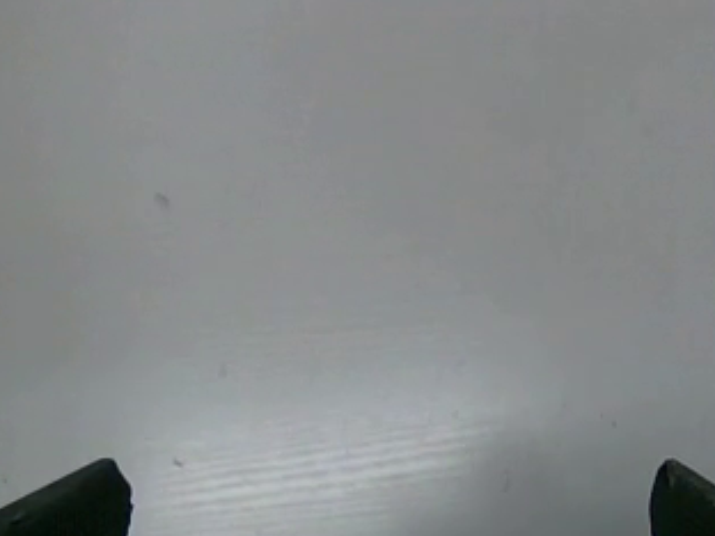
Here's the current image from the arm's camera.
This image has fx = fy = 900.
The estimated depth of the point at (553, 372) from the camera is 369 mm.
The estimated depth of the point at (601, 344) from the camera is 368 mm.
The estimated depth of the point at (83, 159) from the camera is 419 mm.
The estimated depth of the point at (507, 395) from the camera is 369 mm.
The estimated depth of the point at (418, 177) from the camera is 396 mm.
